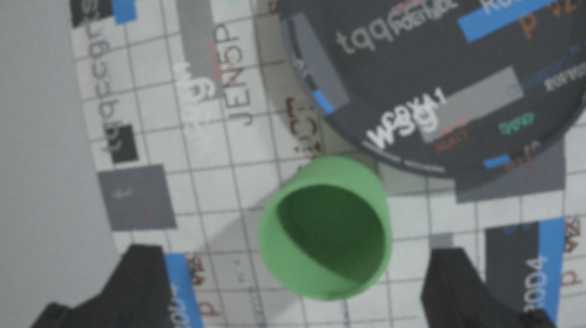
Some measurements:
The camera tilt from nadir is 18°.
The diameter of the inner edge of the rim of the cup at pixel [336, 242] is 4.6 cm.
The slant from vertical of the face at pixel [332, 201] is 90°.
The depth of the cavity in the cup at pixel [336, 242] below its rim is 4.5 cm.
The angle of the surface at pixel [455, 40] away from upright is 90°.
